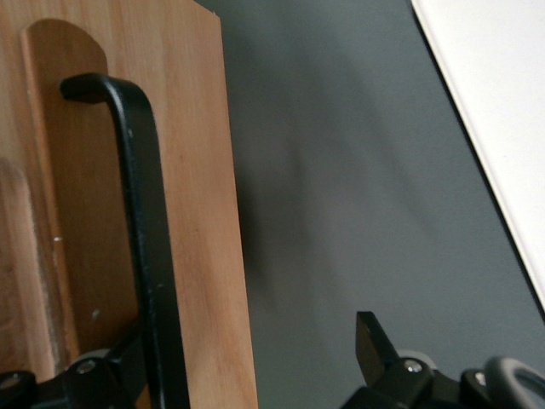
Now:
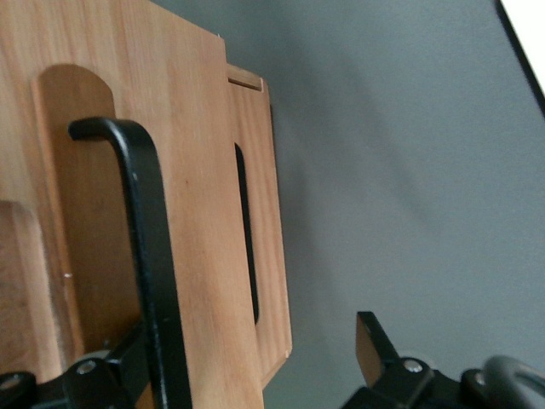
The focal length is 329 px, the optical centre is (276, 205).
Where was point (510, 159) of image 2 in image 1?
[426, 154]
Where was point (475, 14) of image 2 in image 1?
[394, 22]
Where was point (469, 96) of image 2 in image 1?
[391, 96]
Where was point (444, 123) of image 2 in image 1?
[370, 120]
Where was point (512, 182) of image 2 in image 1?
[428, 175]
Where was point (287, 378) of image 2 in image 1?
hidden
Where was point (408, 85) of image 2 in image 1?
[339, 85]
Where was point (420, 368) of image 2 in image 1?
on the gripper
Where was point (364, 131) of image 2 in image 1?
[302, 128]
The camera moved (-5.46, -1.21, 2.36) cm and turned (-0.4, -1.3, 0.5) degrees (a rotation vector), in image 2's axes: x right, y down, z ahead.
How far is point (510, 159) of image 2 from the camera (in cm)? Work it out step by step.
In image 1: (426, 154)
Lens distortion: small
Corrected for the turn = (426, 154) rotated by (0.4, 1.3, -0.5) degrees = (435, 150)
Disparity in x = 435 − 510 = -75 px
Pixels from centre = 435 − 276 = 159 px
Depth = (focal length × move right − pixels from centre × move ahead) / disparity = (329 × (-5.46) − 159 × 2.36) / (-75) = (-1796.34 − 375.24) / (-75) = -2171.58 / (-75) = 29.0 cm
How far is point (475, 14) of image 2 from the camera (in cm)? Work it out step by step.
In image 1: (394, 22)
Lens distortion: small
Corrected for the turn = (394, 22) rotated by (0.4, 1.3, -0.5) degrees = (401, 16)
Disparity in x = 401 − 475 = -74 px
Pixels from centre = 401 − 276 = 125 px
Depth = (focal length × move right − pixels from centre × move ahead) / disparity = (329 × (-5.46) − 125 × 2.36) / (-74) = (-1796.34 − 295) / (-74) = -2091.34 / (-74) = 28.3 cm
